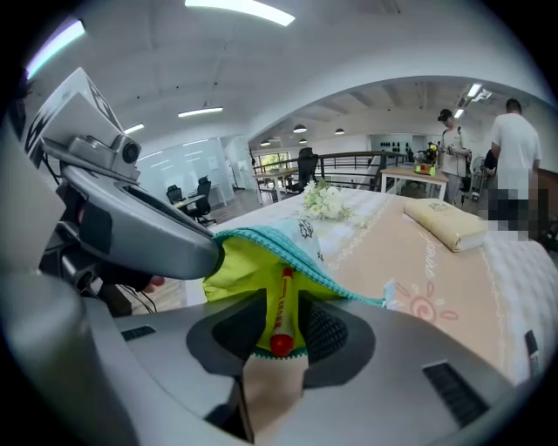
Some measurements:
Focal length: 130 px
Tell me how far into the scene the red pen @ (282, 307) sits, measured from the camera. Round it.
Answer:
about 0.1 m
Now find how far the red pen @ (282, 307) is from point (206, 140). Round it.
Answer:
about 6.0 m
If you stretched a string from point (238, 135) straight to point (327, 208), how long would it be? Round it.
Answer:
about 6.1 m
